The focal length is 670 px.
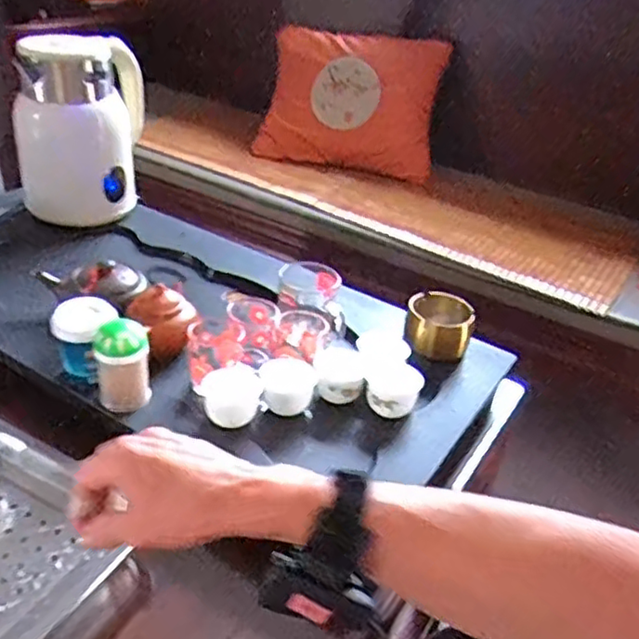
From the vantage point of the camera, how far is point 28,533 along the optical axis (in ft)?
1.810

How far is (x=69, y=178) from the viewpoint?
937 millimetres

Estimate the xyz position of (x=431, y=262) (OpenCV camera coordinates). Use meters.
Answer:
(0.236, -0.121, 1.408)

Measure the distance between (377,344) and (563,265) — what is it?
2.703 ft

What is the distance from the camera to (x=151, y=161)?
5.366 ft

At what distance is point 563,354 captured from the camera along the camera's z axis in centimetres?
142.5

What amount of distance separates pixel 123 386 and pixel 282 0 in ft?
4.558

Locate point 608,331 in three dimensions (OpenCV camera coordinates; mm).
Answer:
(563, 23, 1299)

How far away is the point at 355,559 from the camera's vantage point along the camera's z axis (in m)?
0.410

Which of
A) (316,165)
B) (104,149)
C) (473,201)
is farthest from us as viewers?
(473,201)

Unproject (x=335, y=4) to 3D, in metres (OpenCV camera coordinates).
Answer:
(0.040, -0.782, 1.654)

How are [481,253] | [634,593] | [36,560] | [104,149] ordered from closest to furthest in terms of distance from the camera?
[634,593] → [36,560] → [104,149] → [481,253]

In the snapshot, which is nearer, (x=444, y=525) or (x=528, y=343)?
(x=444, y=525)

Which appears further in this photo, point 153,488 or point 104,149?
point 104,149

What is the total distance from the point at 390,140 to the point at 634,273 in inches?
26.30

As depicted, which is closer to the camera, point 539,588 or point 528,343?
point 539,588

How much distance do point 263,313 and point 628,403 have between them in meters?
1.002

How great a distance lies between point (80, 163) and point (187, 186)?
705 mm

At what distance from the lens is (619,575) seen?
347 mm

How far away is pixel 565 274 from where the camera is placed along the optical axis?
136.6 cm

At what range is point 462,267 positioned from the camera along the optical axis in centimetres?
138.4

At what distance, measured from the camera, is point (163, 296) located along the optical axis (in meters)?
0.748

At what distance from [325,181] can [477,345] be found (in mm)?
896
